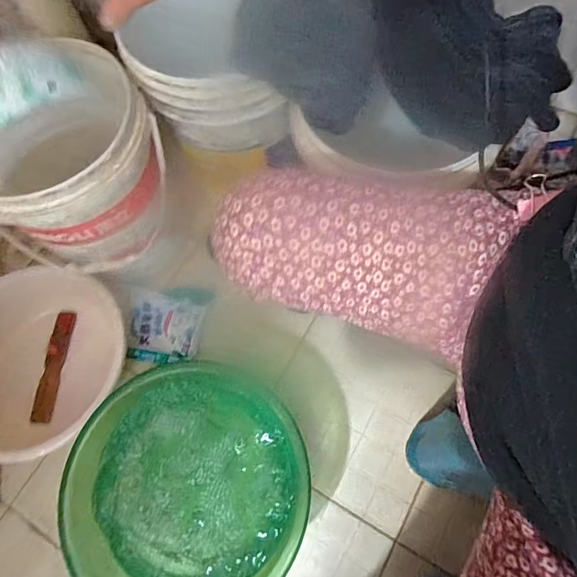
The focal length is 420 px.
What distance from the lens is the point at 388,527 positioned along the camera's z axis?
27.47 inches

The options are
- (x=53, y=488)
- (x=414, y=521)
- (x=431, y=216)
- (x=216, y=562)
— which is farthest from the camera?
(x=53, y=488)

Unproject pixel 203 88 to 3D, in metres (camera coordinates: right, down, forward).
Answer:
(-0.124, -0.289, 0.606)

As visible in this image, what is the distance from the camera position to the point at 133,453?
68.1 cm

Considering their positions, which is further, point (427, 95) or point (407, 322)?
point (427, 95)

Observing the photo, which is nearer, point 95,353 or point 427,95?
point 427,95

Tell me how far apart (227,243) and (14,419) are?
62.4 centimetres

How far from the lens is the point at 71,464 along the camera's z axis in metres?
0.656

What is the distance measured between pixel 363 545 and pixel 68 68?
2.803ft

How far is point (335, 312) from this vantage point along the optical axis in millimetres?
423

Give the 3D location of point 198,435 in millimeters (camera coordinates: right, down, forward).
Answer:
(-148, 242, 687)

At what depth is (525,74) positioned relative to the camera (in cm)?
51.2

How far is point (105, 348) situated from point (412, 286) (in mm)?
711

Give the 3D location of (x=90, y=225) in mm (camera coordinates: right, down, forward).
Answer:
(-309, -99, 651)

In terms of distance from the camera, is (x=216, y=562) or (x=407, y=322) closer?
(x=407, y=322)

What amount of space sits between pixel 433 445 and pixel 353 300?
37.0 centimetres

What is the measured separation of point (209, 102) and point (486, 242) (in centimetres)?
45.6

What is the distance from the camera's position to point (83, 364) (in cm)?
85.0

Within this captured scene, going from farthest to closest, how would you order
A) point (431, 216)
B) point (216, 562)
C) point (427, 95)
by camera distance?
point (216, 562) > point (427, 95) > point (431, 216)

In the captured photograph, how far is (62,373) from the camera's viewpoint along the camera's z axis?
0.825 m

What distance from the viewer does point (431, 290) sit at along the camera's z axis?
0.390 metres

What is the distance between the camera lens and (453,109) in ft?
1.814

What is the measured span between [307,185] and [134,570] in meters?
0.621
